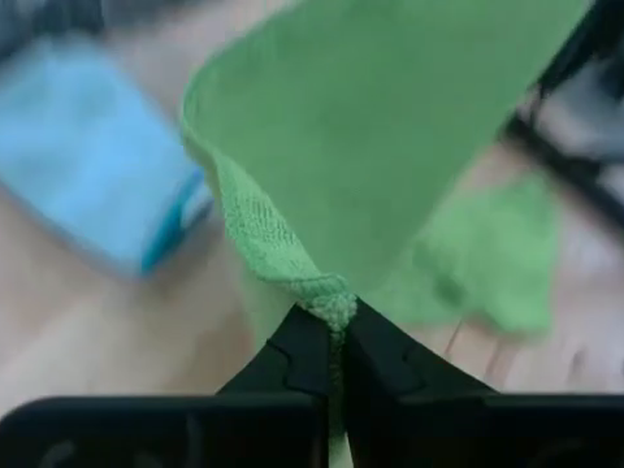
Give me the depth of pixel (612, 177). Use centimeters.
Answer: Around 69.0 cm.
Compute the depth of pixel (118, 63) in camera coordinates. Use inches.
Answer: Around 17.0 in.
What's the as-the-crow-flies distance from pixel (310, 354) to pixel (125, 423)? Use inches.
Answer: Around 1.5 in.
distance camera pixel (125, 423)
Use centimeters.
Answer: Around 3.4 cm.
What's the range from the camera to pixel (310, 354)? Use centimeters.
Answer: Around 7.0 cm.
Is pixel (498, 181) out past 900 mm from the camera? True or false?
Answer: False.
